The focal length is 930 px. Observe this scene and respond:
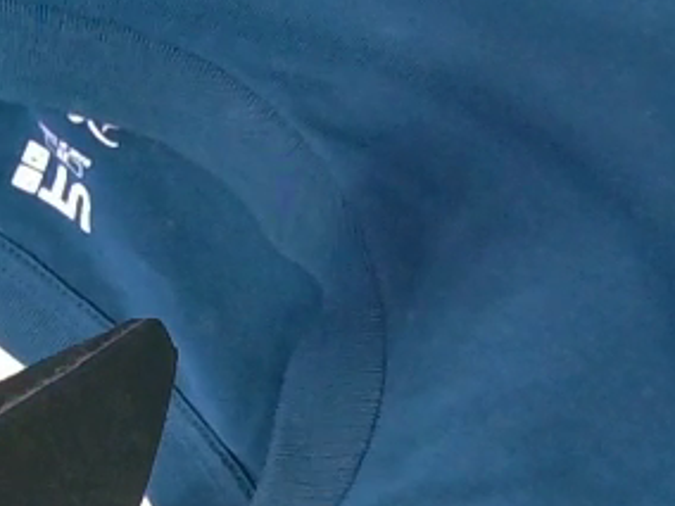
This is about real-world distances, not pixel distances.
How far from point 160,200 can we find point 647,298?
98 mm

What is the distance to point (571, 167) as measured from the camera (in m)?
0.174

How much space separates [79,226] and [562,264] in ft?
0.319

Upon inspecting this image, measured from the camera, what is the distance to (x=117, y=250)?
0.643ft

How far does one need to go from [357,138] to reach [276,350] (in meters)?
0.048

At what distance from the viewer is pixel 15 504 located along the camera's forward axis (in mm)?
108

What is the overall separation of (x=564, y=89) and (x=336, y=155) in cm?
4.5

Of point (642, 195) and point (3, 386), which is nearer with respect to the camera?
point (3, 386)

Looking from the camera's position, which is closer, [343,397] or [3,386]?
[3,386]

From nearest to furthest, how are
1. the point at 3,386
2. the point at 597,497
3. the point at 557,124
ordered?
the point at 3,386 → the point at 557,124 → the point at 597,497

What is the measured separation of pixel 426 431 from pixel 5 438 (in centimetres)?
10.2

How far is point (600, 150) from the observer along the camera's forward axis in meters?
0.172

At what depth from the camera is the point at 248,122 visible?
7.08 inches

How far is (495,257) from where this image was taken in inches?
7.08

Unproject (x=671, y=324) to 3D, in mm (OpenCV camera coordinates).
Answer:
(67, 14, 180)

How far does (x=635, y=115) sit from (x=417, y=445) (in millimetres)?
80

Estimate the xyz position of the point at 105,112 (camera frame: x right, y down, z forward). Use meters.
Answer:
(-0.043, -0.027, 0.185)

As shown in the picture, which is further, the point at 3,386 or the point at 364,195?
the point at 364,195

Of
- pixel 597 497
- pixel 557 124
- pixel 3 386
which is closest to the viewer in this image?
pixel 3 386

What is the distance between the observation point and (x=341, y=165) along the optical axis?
17.9cm

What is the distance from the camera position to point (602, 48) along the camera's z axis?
6.52 inches

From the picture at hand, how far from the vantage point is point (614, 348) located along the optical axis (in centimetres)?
18.2

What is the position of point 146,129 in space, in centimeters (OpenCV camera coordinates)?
(-3.6, -2.4, 18.5)
